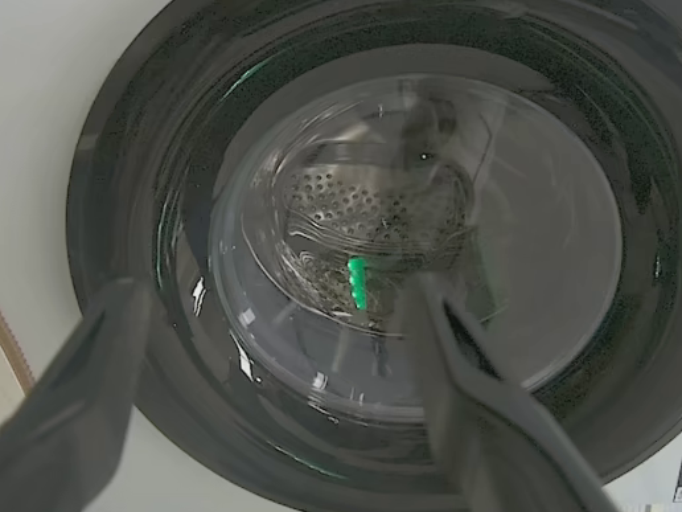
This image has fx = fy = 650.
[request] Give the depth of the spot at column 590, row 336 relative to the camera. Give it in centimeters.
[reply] The spot at column 590, row 336 sits about 48.4 centimeters away.
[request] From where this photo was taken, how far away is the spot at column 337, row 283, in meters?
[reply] 0.520 meters, roughly.
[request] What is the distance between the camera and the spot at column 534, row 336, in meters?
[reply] Close to 0.505 meters.
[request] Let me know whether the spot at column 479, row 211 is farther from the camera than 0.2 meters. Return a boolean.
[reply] true
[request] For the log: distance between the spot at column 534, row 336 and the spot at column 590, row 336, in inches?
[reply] Around 1.5 inches.
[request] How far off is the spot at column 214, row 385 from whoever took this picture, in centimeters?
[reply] Depth: 49.0 centimeters.
